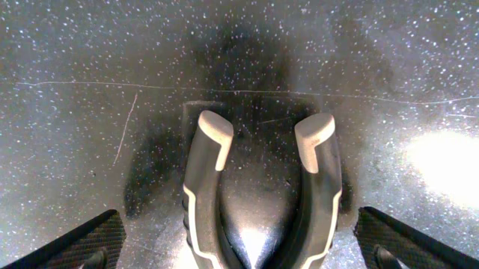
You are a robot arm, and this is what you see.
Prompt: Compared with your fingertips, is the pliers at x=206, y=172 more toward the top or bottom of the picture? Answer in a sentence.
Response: The pliers at x=206, y=172 is nearer the top of the picture than the fingertips.

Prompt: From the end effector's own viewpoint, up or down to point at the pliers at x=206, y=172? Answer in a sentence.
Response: Go up to aim at the pliers at x=206, y=172.

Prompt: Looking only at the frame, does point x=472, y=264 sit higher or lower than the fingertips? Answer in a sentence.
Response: In the frame, point x=472, y=264 appears lower than the fingertips.

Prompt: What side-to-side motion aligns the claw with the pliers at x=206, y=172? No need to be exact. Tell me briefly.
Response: 0.01 m left to line up with the pliers at x=206, y=172.

